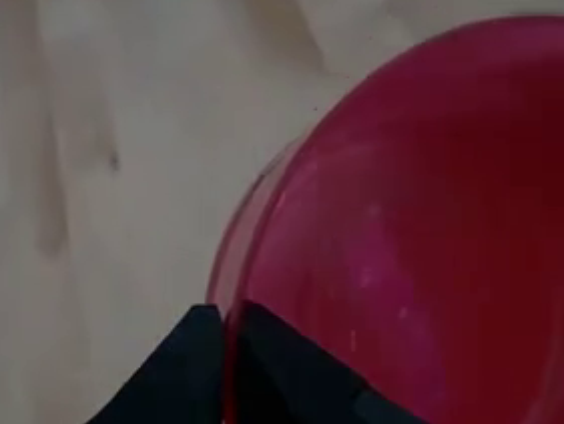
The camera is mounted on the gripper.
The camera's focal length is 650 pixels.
**Quick one: the spot at <129, 3> or the spot at <426, 304>, which is farther out from the camera?**
The spot at <129, 3>.

**Between the spot at <484, 212> and the spot at <271, 23>, what's closest to the camera?**
The spot at <484, 212>.

**Where along the depth axis is the spot at <213, 57>, counting from the camera? Report lengths in mm. A rough figure will do. Spell it out.**
Three hundred ninety-one millimetres.

**the depth at the spot at <85, 354>? Report lengths in mm. A rough figure will do. Spell it out.**
Three hundred forty-three millimetres.

**Can you estimate how far the spot at <129, 3> is from the spot at <362, 338>? Report lengths in mm. A rough figure will do. Spell it out.**
Three hundred fifty-seven millimetres.

**depth from camera for the spot at <362, 338>
Report lengths in mm. A rough figure will do. Spell it out.**
One hundred forty-seven millimetres.

**Tell me how far it is between the spot at <484, 212> and the spot at <271, 23>. Report lengths in mm. A rough figure will do. Spell it out.**
Two hundred fifty-nine millimetres.

